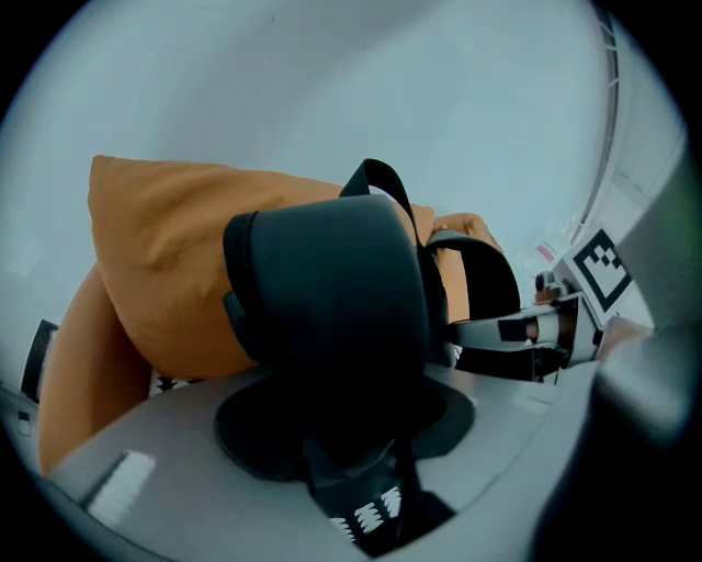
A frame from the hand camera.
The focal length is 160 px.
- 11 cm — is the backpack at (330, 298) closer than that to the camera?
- yes
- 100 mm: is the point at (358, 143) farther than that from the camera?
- yes
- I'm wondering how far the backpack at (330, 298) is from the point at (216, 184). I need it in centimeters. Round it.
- 19 cm
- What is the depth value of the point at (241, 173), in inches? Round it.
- 6 in
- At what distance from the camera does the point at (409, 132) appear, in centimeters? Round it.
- 26 cm
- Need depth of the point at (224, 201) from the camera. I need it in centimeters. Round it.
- 14 cm
